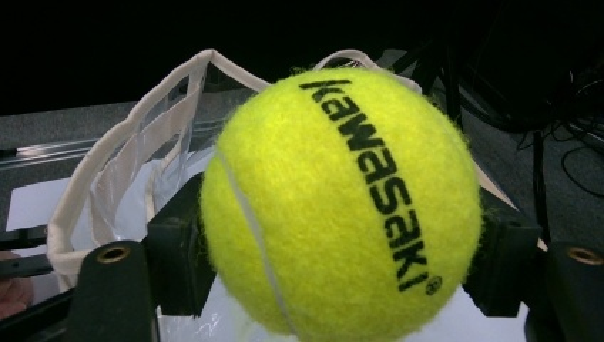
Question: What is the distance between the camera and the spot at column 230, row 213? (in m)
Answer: Its depth is about 0.060 metres.

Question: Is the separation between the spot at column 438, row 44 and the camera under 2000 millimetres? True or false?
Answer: True

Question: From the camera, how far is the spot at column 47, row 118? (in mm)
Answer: Roughly 1270 millimetres from the viewpoint.

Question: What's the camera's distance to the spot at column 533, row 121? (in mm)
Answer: Roughly 1380 millimetres from the viewpoint.

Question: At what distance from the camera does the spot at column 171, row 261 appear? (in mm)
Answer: The camera is 69 millimetres from the spot at column 171, row 261.

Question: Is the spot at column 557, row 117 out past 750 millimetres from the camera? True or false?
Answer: True

